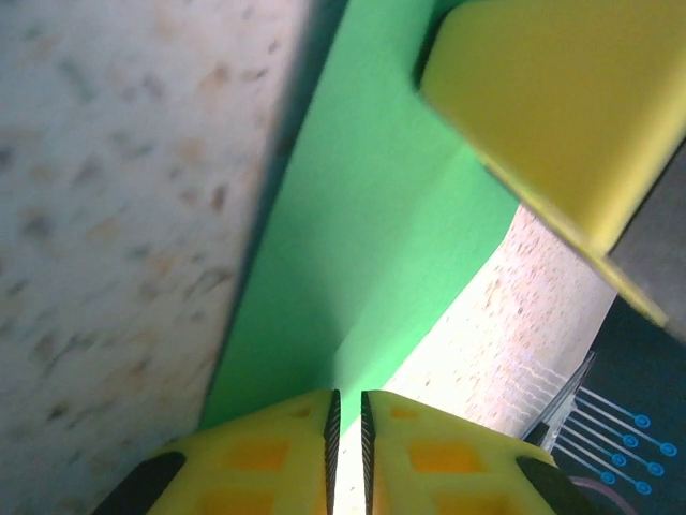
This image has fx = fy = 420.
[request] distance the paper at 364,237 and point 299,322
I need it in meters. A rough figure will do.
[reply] ~0.02 m
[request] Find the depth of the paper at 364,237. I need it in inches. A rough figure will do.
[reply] 3 in.
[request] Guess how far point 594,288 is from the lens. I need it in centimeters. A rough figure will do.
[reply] Point 594,288 sits about 34 cm away.
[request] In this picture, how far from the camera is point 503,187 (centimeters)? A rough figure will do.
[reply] Close to 12 cm.
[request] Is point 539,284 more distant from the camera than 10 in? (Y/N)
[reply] N.
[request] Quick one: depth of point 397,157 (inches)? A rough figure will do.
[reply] The depth is 3 in.
